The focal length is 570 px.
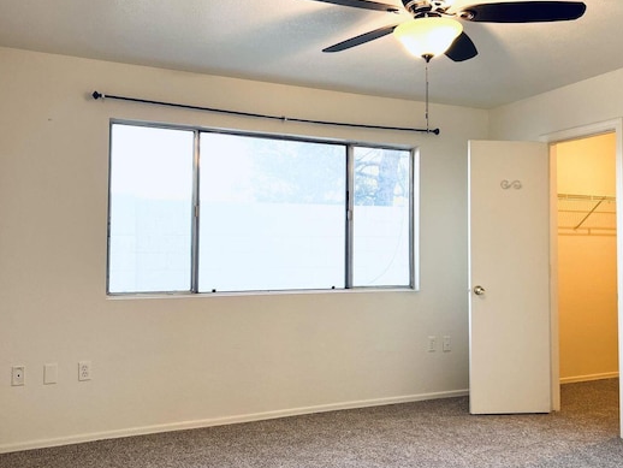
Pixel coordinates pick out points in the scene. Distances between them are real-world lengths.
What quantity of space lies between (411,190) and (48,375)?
292 cm

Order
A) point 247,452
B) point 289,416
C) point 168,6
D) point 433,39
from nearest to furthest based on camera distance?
point 433,39
point 168,6
point 247,452
point 289,416

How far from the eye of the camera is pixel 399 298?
4479 mm

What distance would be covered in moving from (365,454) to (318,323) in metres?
1.09

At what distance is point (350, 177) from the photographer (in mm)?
4419

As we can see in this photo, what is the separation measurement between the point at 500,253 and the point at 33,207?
3.16 meters

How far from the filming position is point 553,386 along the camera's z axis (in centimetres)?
426

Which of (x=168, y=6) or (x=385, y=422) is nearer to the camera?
(x=168, y=6)

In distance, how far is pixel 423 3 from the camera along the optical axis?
2.31 metres

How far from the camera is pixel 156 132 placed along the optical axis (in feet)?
12.6

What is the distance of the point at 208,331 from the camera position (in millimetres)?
3865

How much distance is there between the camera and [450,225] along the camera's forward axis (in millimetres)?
4680

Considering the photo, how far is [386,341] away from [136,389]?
1856 mm

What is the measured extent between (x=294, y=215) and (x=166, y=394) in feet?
4.94

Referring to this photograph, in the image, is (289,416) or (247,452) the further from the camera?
(289,416)

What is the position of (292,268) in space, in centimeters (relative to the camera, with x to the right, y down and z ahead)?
(-14, 26, 424)

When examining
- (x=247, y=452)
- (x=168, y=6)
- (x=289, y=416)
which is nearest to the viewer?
(x=168, y=6)

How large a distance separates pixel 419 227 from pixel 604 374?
2.32 meters

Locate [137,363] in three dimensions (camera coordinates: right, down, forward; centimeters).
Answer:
(-110, 82, 367)

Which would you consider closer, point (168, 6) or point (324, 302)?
point (168, 6)

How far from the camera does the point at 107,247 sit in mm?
3639

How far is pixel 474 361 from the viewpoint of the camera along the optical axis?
4135 millimetres

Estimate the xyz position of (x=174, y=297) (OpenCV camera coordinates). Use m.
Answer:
(-0.90, 0.42, 3.78)
